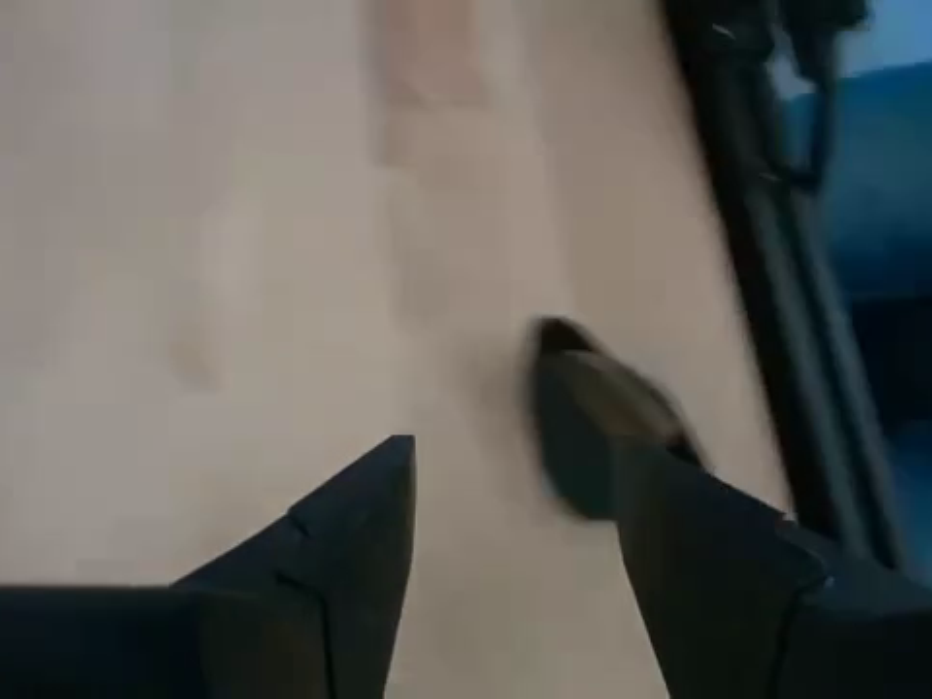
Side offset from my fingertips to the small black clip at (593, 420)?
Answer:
2 centimetres to the right
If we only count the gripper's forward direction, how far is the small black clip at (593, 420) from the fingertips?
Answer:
3 centimetres
